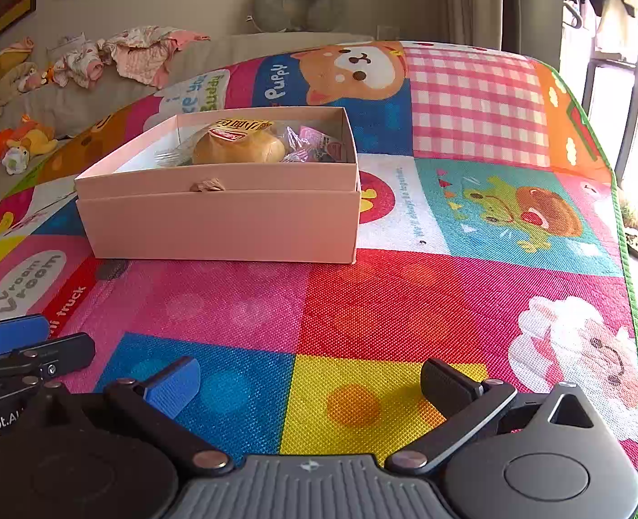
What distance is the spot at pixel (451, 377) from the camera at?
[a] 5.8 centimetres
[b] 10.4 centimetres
[b]
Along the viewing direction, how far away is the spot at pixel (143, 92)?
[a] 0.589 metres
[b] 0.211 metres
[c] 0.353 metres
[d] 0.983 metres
[d]
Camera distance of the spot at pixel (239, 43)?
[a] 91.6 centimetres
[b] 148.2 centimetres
[a]
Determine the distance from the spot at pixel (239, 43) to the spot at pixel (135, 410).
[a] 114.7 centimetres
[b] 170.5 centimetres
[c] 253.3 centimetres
[a]
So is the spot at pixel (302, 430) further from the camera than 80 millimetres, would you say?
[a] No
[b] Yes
[b]
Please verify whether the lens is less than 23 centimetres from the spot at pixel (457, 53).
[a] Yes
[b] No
[b]
